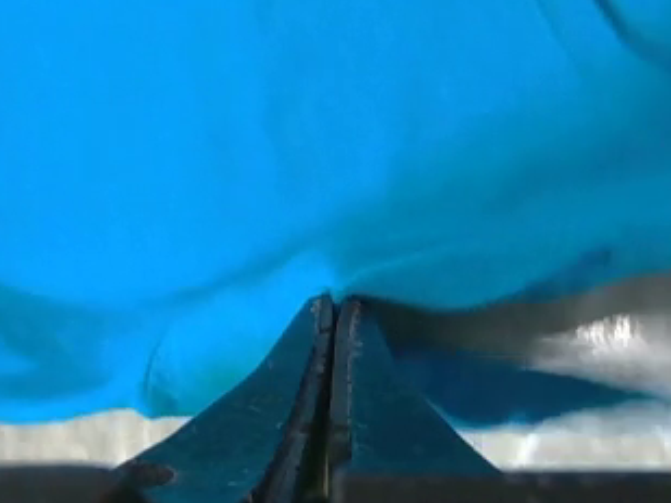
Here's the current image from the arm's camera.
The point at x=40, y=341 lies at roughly 390 mm from the camera.
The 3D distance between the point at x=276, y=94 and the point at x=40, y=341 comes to 168 mm.
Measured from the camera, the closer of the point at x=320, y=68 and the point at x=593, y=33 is the point at x=593, y=33.
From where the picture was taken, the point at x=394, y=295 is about 291 mm away.
